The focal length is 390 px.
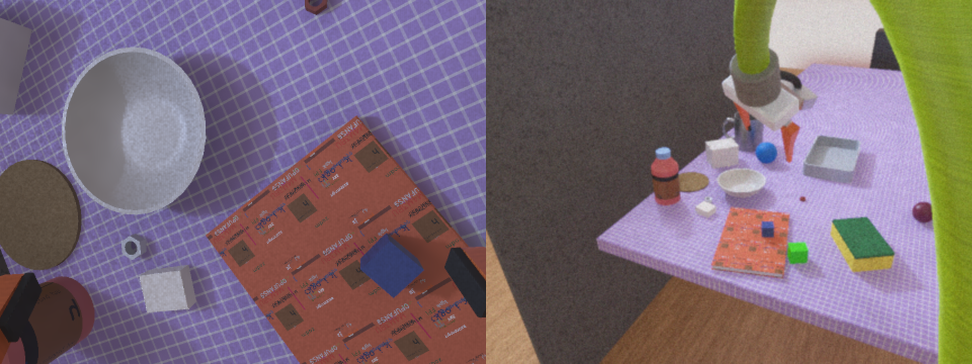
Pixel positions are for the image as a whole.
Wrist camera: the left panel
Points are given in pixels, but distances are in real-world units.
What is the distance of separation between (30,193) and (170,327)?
0.525 ft

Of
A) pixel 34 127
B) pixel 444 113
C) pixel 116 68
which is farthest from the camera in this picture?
pixel 34 127

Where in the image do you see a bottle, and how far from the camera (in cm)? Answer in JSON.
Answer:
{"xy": [50, 323], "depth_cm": 26.5}

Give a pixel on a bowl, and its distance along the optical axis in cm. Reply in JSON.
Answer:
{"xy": [133, 131], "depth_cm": 28.0}

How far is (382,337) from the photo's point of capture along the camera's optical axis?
238 millimetres

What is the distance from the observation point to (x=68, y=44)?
29.5 centimetres

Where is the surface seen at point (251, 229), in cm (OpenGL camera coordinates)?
(0.5, -3.1, -25.5)

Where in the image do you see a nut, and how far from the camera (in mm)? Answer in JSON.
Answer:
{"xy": [317, 8], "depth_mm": 236}

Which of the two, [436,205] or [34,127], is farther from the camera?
[34,127]

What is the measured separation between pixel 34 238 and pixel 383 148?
27.9cm

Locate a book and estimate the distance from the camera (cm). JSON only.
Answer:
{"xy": [323, 250], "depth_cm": 24.4}

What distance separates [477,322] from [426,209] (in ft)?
0.224

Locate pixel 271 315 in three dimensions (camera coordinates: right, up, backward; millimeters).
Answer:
(19, -88, -256)

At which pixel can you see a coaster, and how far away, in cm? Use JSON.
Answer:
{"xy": [35, 215], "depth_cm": 31.2}

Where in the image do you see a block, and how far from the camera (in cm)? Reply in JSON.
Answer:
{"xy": [390, 265], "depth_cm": 21.2}

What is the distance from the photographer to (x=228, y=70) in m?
0.261

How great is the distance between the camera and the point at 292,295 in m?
0.251

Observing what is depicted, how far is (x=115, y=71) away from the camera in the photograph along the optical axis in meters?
0.262

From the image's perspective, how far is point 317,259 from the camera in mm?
245

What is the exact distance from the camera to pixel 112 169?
28.1 cm

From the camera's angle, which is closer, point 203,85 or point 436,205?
point 436,205

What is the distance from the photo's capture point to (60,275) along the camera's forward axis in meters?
0.315

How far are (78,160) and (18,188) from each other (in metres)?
0.087
